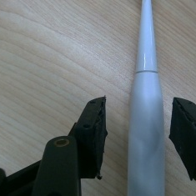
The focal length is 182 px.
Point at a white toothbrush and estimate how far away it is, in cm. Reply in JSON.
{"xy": [147, 125], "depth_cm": 9.5}
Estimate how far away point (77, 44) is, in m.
0.14
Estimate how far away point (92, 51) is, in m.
0.14
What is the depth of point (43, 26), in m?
0.14
